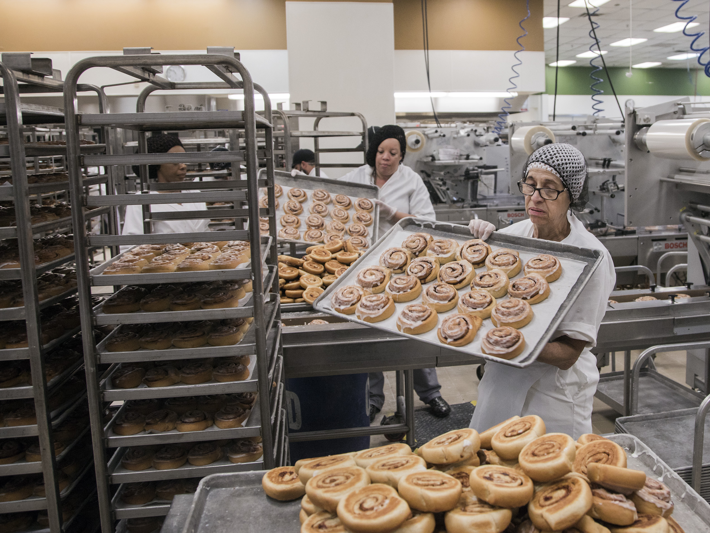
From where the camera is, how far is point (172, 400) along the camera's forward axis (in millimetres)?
1712

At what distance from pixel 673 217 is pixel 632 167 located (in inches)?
15.9

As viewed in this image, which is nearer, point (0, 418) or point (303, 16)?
point (0, 418)

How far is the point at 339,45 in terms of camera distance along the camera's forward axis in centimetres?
586

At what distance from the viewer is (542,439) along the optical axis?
95 cm

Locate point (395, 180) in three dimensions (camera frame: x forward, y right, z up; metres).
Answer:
(3.48, 0.26, 0.55)

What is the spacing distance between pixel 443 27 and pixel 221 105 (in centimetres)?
315

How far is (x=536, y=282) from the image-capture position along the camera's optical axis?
5.29ft

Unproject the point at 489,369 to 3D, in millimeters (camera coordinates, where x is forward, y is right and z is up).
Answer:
(1755, 431, -330)

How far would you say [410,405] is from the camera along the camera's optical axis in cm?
325

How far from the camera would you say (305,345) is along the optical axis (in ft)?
7.68

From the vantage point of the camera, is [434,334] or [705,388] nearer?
[434,334]

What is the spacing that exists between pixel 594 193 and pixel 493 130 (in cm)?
194

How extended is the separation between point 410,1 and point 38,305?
6906mm

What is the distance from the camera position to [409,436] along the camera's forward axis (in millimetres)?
3279

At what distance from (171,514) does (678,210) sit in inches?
117

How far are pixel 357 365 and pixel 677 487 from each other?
1.53 meters

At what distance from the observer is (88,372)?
4.93 ft

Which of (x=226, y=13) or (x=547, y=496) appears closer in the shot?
(x=547, y=496)

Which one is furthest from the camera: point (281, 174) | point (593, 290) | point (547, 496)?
point (281, 174)

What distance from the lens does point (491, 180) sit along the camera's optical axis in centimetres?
623

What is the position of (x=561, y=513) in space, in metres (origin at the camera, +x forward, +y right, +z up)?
(0.79, 0.30, -0.36)

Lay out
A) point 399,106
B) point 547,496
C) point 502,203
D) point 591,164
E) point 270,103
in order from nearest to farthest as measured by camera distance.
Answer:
point 547,496 → point 270,103 → point 591,164 → point 502,203 → point 399,106
